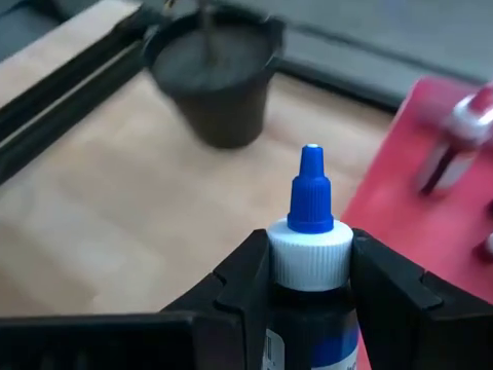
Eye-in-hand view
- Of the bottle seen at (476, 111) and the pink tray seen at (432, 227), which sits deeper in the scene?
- the pink tray
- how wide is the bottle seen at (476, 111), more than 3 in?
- nope
